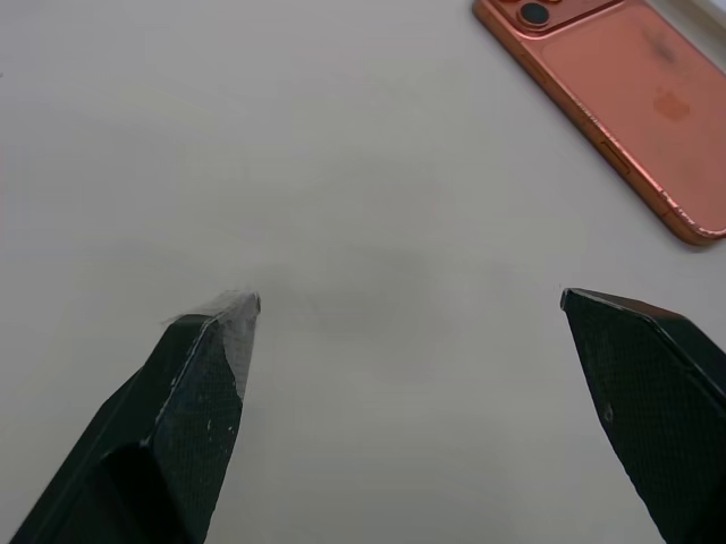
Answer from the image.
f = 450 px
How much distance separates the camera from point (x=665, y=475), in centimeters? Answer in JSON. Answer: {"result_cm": 6.6}
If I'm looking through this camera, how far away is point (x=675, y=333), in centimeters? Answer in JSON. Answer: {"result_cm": 6.8}
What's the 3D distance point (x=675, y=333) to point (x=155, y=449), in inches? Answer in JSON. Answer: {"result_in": 3.0}
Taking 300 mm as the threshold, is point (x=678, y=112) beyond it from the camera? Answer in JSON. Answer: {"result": false}
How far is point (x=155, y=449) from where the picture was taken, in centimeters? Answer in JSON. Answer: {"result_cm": 5.7}
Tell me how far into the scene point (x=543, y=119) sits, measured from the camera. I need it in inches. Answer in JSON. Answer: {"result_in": 7.5}
